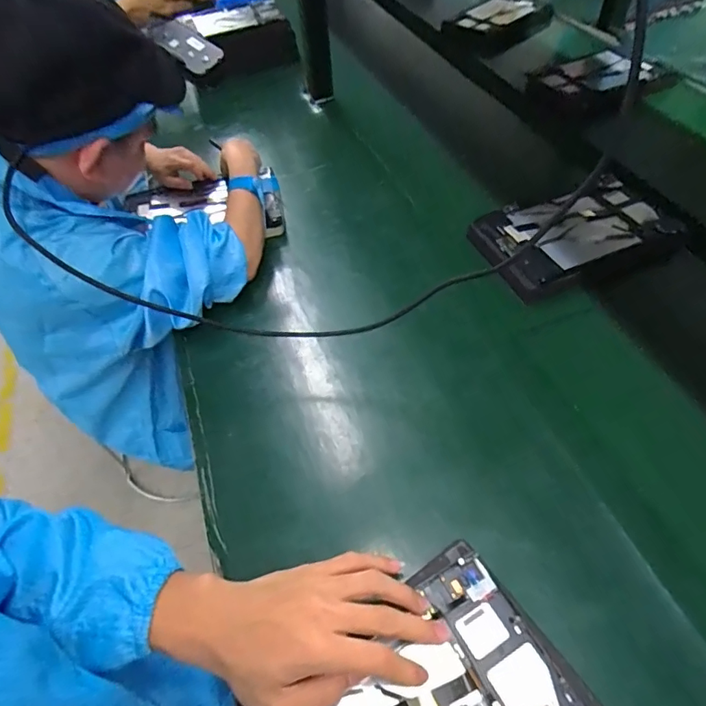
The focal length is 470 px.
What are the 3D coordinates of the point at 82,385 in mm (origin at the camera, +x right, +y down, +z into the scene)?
(-400, 47, 696)

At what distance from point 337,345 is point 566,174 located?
0.70 m

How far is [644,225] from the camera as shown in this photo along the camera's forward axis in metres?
0.64

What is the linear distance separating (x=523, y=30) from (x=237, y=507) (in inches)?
49.94

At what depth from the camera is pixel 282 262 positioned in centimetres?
69.0

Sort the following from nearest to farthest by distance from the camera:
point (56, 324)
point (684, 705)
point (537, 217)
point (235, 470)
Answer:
point (684, 705), point (235, 470), point (56, 324), point (537, 217)

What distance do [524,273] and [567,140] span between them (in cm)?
52.1

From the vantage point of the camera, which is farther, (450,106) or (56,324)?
(450,106)

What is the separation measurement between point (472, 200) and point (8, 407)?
4.776 feet

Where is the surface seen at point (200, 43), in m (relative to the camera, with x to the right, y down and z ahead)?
(-0.179, -0.363, 0.553)

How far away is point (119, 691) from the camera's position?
337 millimetres

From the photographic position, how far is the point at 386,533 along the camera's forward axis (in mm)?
437

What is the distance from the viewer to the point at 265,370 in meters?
0.56

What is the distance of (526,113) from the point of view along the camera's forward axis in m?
0.95

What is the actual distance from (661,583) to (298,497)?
0.32 metres

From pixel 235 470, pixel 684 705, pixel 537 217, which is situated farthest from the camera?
pixel 537 217

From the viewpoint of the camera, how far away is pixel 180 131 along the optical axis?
0.96 meters

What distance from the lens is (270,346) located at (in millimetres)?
570

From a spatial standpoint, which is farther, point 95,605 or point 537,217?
point 537,217

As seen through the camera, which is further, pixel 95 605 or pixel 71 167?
pixel 71 167

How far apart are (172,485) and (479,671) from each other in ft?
3.51

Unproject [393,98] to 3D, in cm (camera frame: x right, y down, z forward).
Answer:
(8.3, -52.0, 96.6)

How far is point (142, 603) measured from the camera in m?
0.36
